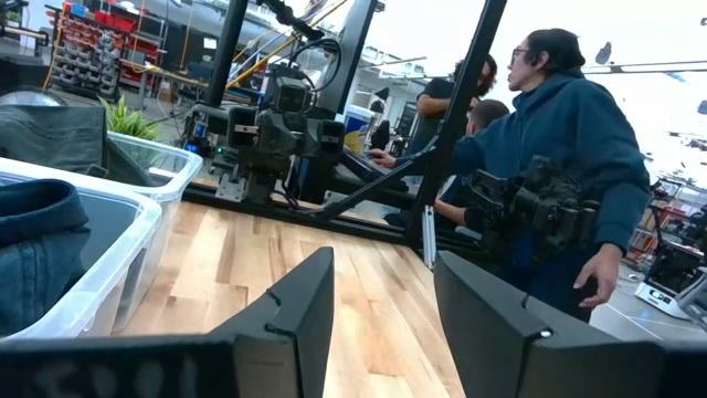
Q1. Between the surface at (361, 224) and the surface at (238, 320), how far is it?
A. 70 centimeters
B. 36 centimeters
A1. A. 70 centimeters

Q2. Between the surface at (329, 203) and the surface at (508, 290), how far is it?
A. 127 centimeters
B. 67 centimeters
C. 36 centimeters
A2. B. 67 centimeters

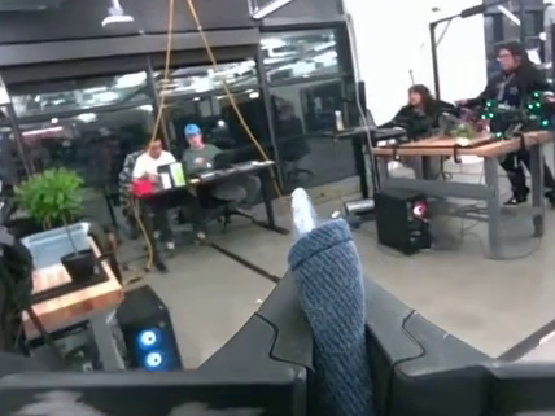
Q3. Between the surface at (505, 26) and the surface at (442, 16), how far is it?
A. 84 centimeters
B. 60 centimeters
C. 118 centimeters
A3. B. 60 centimeters

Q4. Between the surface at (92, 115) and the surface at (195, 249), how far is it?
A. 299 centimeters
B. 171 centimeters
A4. B. 171 centimeters

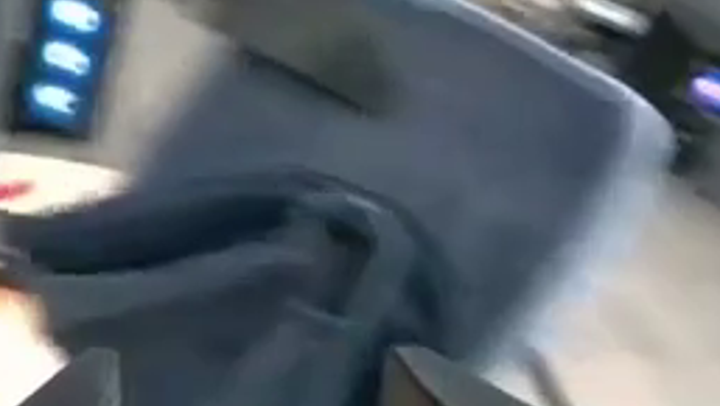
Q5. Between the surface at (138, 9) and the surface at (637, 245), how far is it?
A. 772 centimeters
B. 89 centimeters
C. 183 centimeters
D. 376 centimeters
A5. C. 183 centimeters

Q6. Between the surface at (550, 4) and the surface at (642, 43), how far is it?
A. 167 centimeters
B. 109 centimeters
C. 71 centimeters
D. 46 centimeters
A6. B. 109 centimeters

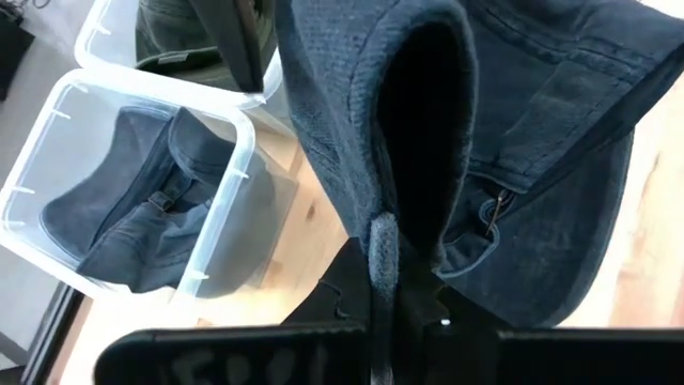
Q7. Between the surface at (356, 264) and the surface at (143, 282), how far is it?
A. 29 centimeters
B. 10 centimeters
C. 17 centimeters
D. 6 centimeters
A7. A. 29 centimeters

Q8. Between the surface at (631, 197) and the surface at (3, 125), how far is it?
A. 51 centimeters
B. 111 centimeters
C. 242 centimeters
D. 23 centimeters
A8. C. 242 centimeters

